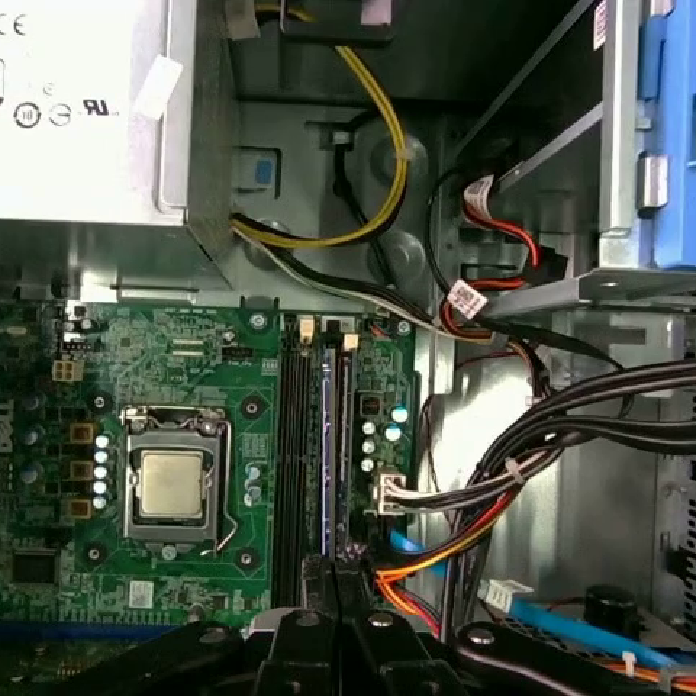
Estimate the CPU socket at x=176, y=445's real width, not how big it looks in the image. 4.8 cm
